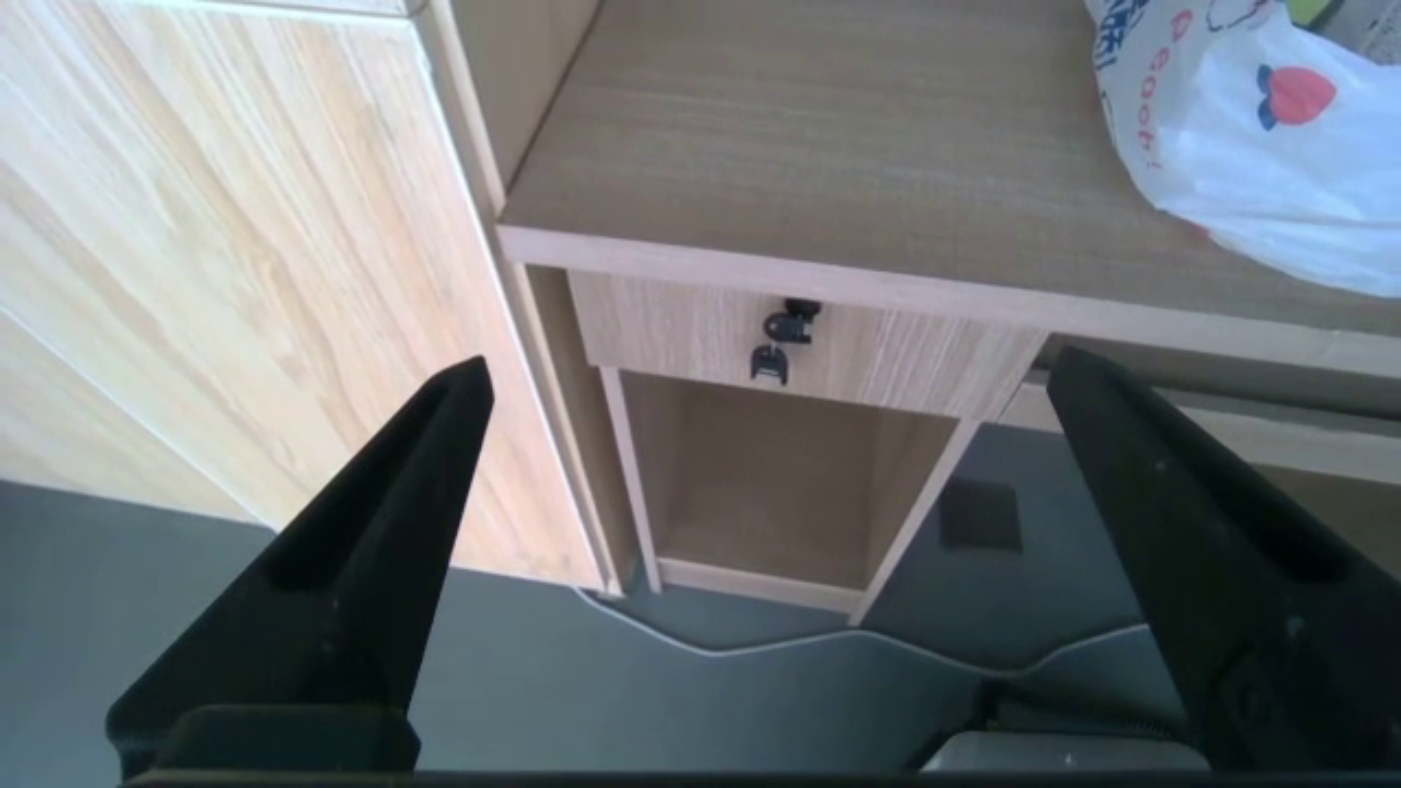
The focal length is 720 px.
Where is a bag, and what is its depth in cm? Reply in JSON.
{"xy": [1253, 112], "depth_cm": 29.0}
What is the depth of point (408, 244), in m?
0.41
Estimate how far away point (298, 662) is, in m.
0.07
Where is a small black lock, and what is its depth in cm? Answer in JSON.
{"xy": [767, 360], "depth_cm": 42.0}
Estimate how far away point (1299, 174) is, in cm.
29.8
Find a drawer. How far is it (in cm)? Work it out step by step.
Location: (887, 360)
Edge pixels: (582, 319), (1020, 376)
Size in the image = √((1020 − 582)² + (376 − 319)²) = 442 px
Actual size ≈ 26.5 cm
Distance = focal length × actual size / size in the image = 720 × 26.5 / 442 = 43.2 cm
